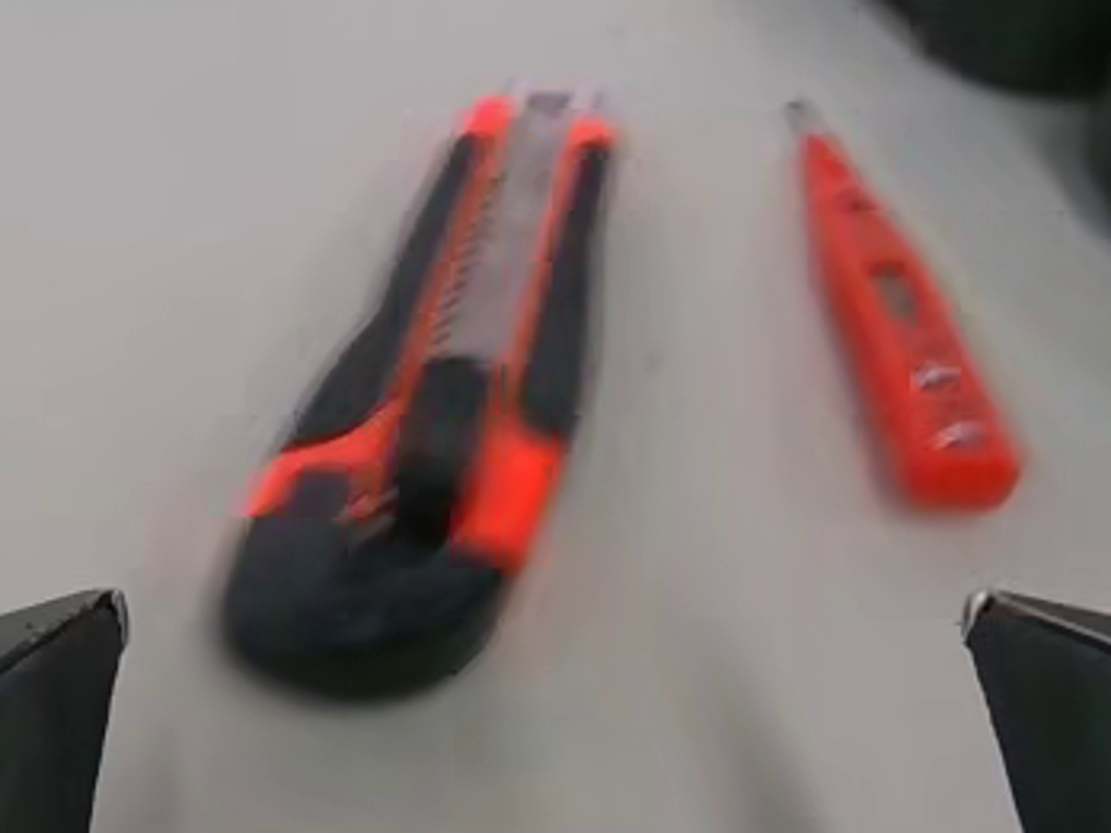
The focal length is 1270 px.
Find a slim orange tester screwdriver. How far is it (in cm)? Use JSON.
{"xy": [943, 438], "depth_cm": 17.8}
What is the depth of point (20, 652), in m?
0.08
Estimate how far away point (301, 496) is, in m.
0.16
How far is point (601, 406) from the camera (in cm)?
19.2
